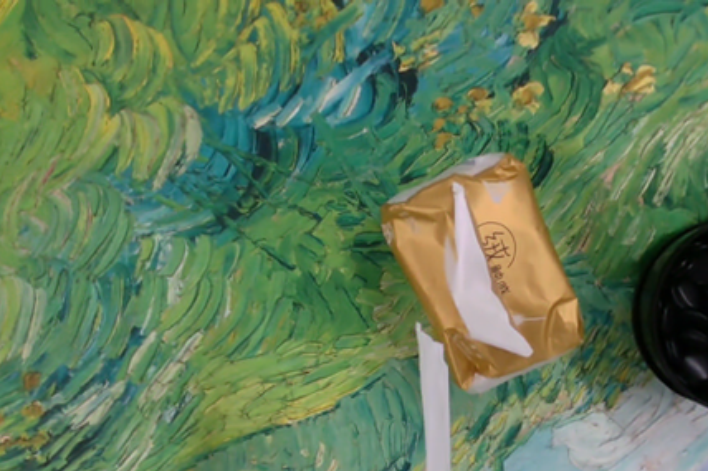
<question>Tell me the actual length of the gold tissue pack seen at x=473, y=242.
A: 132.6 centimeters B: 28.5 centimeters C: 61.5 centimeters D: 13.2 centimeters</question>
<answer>D</answer>
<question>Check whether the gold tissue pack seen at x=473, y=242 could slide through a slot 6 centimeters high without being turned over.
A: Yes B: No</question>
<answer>B</answer>
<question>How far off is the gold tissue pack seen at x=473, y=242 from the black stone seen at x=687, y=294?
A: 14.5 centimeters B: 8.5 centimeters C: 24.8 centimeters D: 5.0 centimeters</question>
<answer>A</answer>
